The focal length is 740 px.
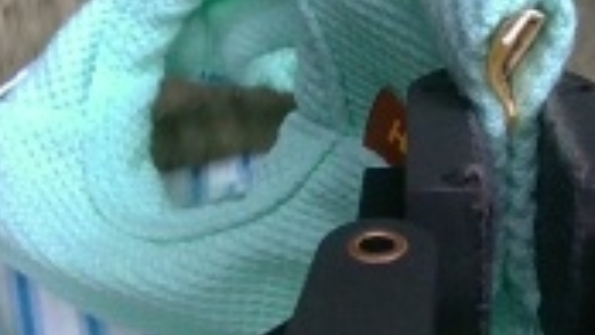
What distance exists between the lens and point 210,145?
0.222 meters

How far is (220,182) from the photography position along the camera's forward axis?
8.55 inches

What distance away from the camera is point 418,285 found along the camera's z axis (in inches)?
2.61

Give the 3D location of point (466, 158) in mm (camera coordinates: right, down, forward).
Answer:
(19, -1, 81)

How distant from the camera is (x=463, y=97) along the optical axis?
0.313ft

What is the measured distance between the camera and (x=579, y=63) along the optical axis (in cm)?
22.8

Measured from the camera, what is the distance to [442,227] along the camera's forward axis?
78 mm

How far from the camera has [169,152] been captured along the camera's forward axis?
8.71 inches

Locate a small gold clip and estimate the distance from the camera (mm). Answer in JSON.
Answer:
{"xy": [507, 49], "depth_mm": 93}

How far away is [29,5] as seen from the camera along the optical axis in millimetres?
241

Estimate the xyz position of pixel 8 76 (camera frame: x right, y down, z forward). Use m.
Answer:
(-0.082, -0.027, 0.232)
